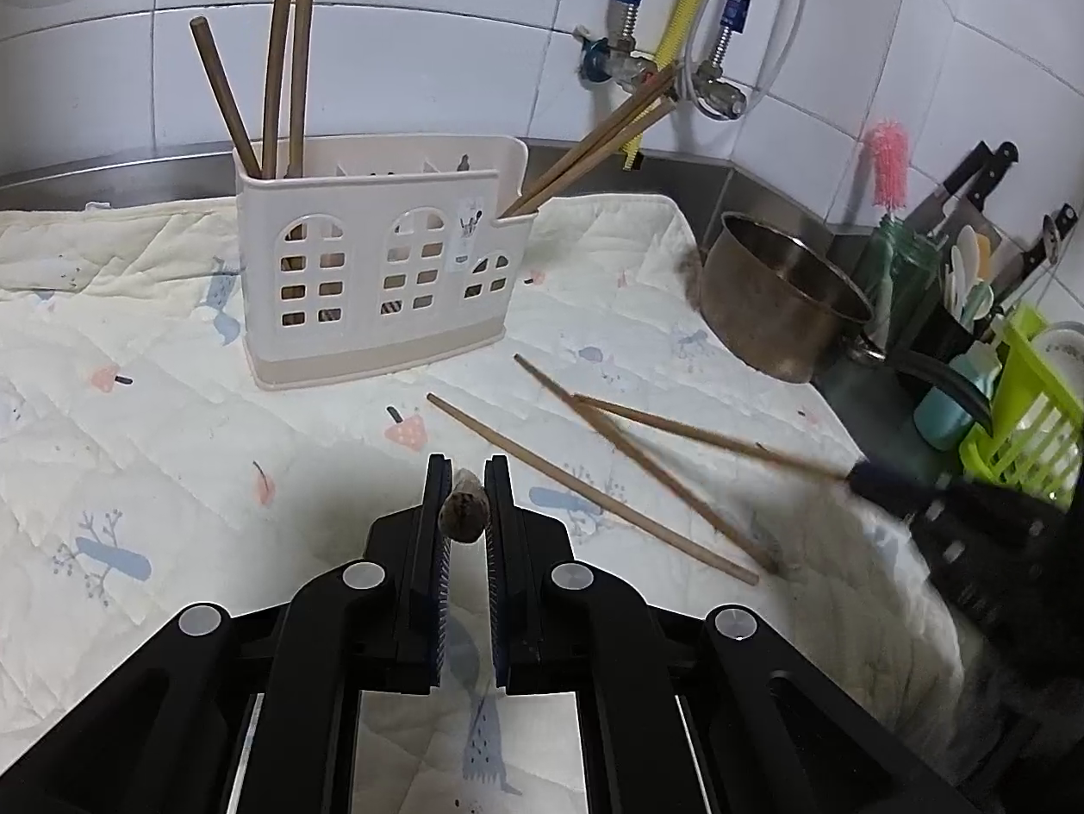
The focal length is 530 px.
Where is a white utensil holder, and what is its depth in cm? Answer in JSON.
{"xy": [379, 260], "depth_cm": 30.1}
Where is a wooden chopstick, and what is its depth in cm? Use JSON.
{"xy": [485, 432], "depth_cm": 32.6}
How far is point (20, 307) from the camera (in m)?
0.292
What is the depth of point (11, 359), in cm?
27.1
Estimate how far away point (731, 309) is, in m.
0.443
